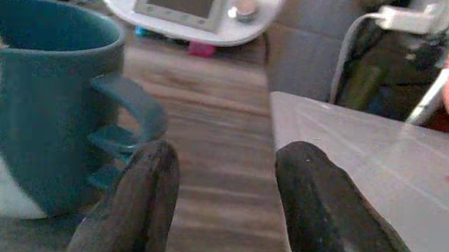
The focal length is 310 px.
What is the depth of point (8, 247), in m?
0.146
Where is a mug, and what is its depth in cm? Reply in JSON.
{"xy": [40, 139], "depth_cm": 12.8}
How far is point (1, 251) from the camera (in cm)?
14.5
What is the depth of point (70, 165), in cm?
14.2
